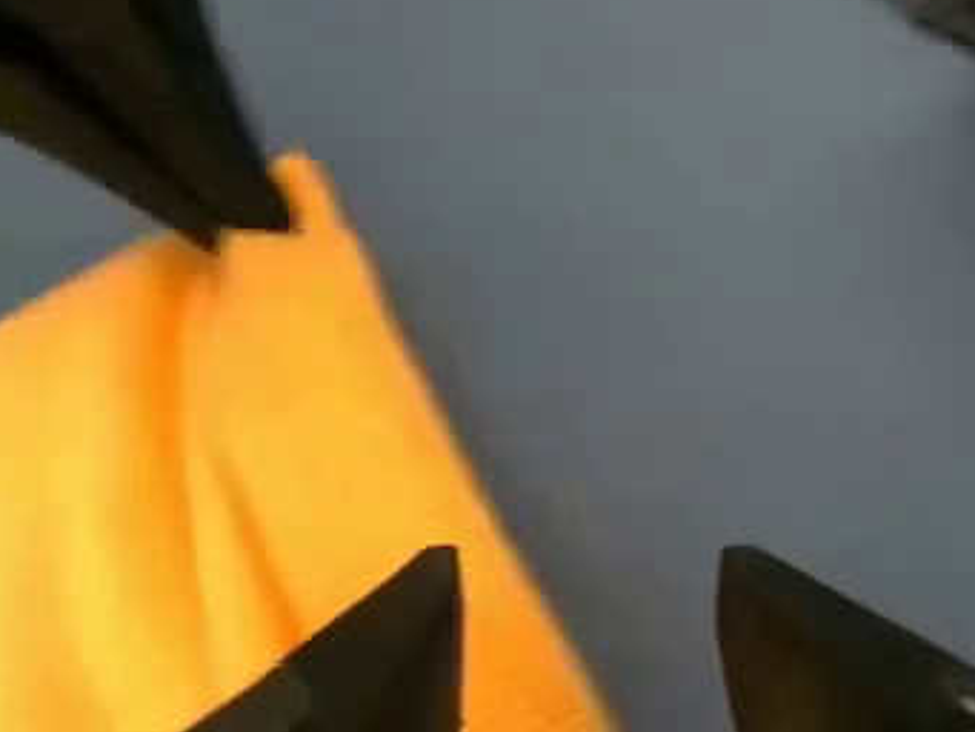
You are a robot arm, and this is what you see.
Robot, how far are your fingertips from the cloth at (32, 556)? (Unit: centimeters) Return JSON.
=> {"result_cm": 11.7}
